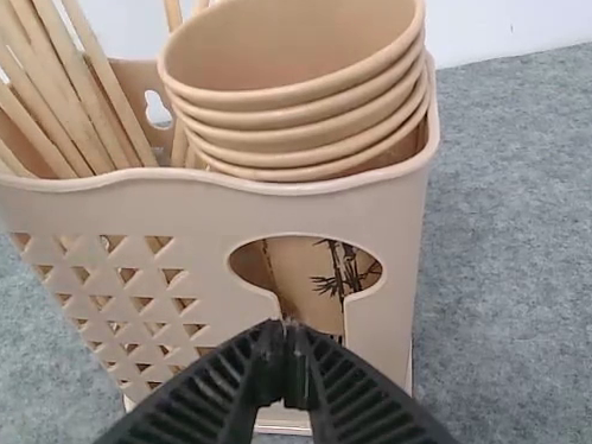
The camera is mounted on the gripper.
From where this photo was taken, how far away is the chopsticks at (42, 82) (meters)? 0.177 m
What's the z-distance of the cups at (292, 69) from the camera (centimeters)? 18.0 cm
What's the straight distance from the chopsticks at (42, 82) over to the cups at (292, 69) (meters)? 0.081 m
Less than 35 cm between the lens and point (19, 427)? Yep
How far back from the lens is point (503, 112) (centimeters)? 36.9 cm
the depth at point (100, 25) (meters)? 0.399 m
